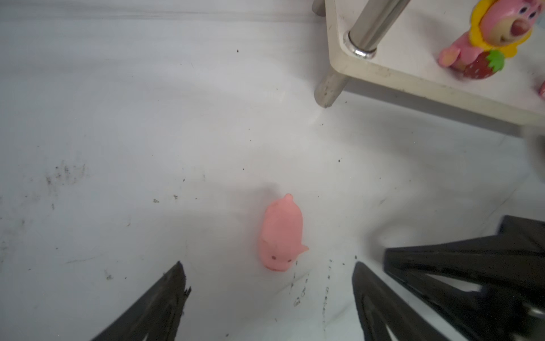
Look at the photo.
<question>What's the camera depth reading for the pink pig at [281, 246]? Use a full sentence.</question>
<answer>Seen from the camera, the pink pig at [281, 246] lies at a depth of 128 millimetres.</answer>
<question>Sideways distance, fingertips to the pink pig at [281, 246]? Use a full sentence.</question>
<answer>The sideways correction needed to align the end effector with the pink pig at [281, 246] is 9 millimetres right.</answer>
